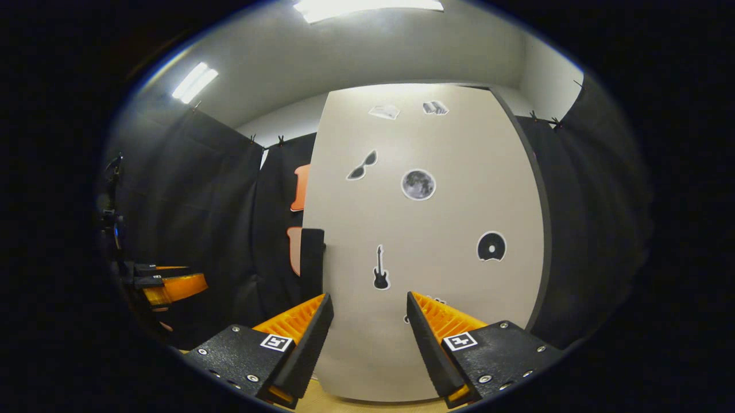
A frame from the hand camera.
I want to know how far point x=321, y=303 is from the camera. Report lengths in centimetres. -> 13.0 centimetres
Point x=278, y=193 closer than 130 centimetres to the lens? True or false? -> true
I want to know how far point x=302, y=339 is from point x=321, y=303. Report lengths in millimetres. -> 58 millimetres
